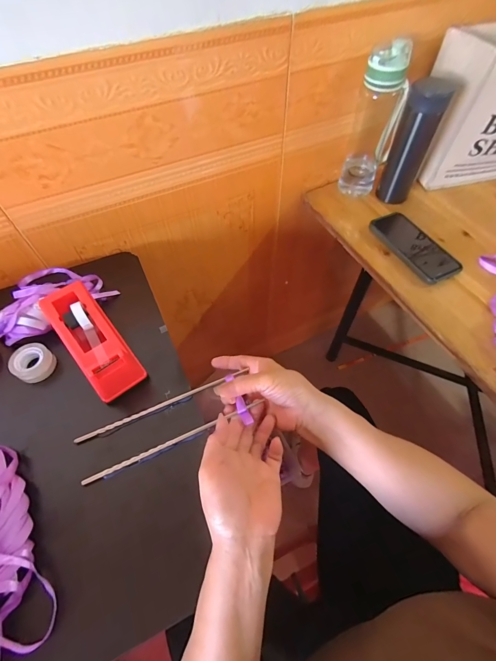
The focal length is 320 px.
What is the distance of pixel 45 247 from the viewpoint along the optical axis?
0.508 meters

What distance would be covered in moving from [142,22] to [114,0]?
0.074 m

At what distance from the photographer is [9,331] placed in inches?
16.82

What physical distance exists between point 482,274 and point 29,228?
731 mm

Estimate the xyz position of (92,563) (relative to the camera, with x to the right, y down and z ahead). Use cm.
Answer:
(-15.8, 23.7, 32.1)

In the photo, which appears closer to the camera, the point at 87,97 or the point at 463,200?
the point at 87,97

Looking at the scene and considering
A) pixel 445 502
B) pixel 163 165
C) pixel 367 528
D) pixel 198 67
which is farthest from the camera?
pixel 367 528

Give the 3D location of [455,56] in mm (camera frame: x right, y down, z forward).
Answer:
(353, -468, 538)

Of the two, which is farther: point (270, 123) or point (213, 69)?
point (270, 123)

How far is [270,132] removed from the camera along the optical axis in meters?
0.537

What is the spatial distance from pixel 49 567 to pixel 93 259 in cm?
44.7

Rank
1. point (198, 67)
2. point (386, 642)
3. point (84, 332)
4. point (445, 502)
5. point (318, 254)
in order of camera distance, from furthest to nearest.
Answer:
point (318, 254)
point (198, 67)
point (84, 332)
point (445, 502)
point (386, 642)

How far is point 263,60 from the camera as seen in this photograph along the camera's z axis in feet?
1.471

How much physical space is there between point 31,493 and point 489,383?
58.4 cm

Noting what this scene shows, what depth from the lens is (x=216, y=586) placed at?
275mm

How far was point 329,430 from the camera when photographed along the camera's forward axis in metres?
0.357

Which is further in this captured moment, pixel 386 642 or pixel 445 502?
pixel 445 502

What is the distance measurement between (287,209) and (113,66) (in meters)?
0.401

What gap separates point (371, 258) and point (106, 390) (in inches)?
18.55

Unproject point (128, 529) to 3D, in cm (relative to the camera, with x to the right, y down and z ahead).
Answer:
(-12.7, 21.2, 33.6)

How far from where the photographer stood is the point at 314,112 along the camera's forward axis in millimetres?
550

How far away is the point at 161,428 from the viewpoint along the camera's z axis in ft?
1.237

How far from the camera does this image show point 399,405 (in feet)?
4.116
